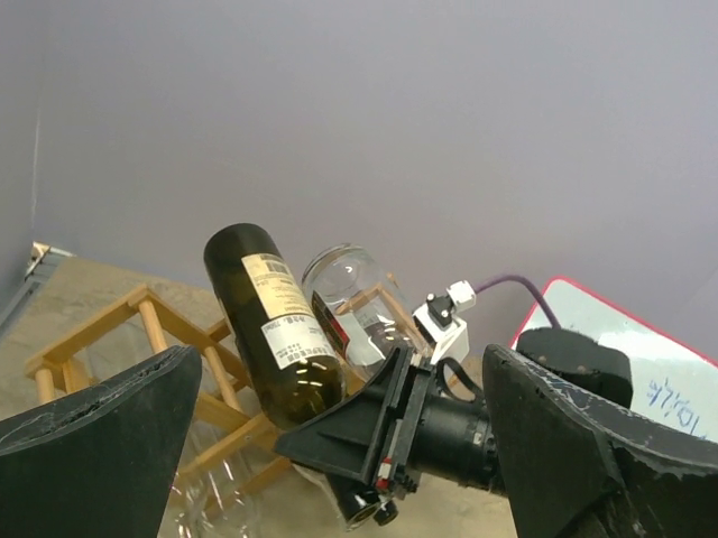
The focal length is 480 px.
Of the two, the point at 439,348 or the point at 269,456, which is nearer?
the point at 439,348

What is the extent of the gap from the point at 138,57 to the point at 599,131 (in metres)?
0.67

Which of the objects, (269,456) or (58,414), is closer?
(58,414)

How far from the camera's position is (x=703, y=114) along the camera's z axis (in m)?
0.74

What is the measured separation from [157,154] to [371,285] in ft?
1.30

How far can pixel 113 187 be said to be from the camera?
0.73 metres

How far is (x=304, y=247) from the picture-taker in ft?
2.67

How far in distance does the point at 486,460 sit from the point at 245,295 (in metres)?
0.24

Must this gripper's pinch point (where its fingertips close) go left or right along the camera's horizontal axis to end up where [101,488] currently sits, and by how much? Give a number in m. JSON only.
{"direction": "left", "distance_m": 0.043}

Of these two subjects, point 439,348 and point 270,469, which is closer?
point 439,348

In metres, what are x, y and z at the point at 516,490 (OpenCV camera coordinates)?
(0.039, 0.054, 0.117)

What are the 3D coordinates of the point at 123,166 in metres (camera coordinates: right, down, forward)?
(-0.347, -0.151, 0.713)

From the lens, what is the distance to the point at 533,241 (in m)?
0.85

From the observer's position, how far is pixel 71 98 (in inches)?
25.77

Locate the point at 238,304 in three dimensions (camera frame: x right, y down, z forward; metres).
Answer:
(-0.105, 0.031, 0.422)

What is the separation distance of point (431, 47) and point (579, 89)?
233 millimetres

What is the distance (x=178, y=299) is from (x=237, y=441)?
0.41m

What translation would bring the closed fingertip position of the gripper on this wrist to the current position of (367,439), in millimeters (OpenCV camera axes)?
(12, 93, 188)

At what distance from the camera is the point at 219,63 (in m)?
0.65

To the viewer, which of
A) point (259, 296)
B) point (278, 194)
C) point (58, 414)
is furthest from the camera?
point (278, 194)

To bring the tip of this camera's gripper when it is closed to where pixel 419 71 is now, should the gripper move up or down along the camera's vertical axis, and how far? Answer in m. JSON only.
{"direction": "up", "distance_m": 0.302}

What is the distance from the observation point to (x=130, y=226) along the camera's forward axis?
30.26 inches

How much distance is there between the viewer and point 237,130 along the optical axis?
0.70 meters

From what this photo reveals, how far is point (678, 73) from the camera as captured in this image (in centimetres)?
70.0

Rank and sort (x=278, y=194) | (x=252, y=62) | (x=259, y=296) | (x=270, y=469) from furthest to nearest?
(x=278, y=194)
(x=252, y=62)
(x=270, y=469)
(x=259, y=296)

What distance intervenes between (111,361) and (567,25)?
699 millimetres

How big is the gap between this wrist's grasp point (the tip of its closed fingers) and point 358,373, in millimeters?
357
